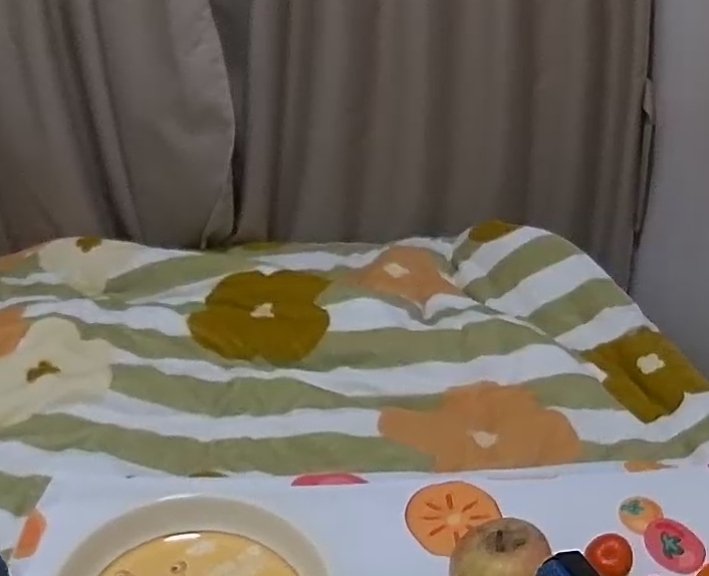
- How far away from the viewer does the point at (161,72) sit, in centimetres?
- I'd say 118.4 centimetres.
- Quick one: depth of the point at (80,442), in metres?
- Close to 0.808 metres.
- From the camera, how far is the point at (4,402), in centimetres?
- The depth is 86.4 centimetres.
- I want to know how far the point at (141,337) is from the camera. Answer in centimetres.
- It's 103.0 centimetres away.
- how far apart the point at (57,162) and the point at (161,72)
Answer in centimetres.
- Around 33.9 centimetres.
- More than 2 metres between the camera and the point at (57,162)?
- No
